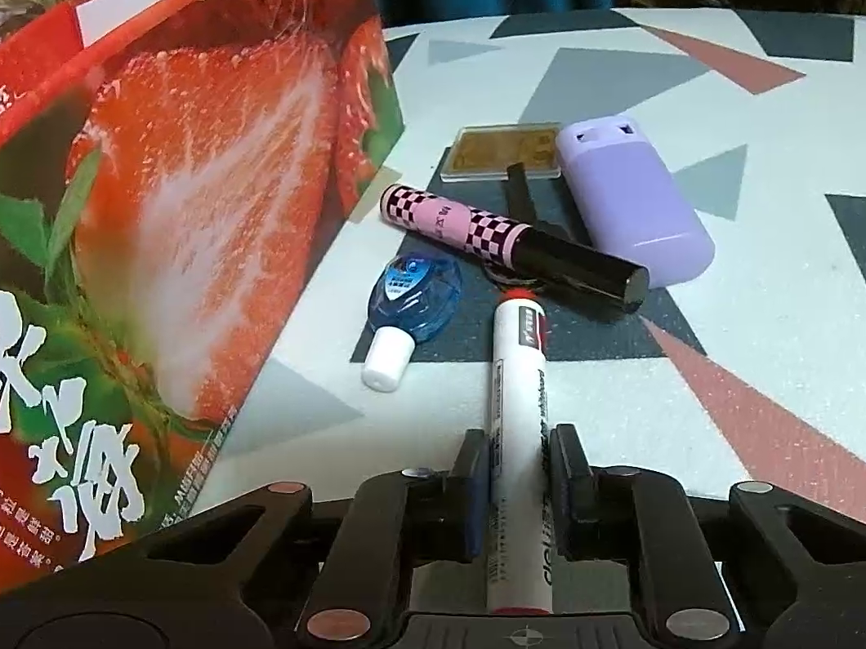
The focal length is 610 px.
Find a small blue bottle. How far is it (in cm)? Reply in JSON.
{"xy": [418, 290], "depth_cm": 21.0}
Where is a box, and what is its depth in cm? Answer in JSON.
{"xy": [123, 198], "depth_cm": 14.1}
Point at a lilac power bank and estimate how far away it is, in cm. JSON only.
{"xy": [636, 216], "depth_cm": 21.7}
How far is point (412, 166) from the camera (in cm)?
30.3
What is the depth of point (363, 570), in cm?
6.7
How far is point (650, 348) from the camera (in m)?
0.201
